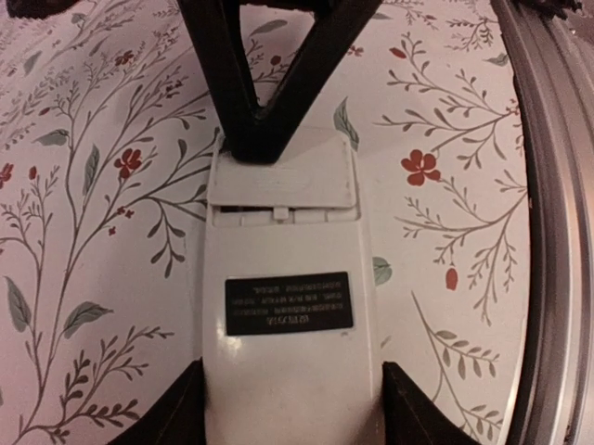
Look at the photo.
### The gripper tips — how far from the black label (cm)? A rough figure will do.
3 cm.

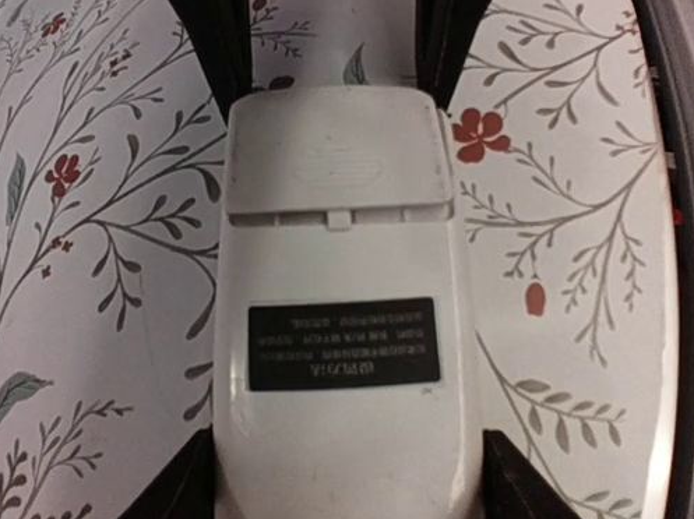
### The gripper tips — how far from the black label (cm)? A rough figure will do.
3 cm.

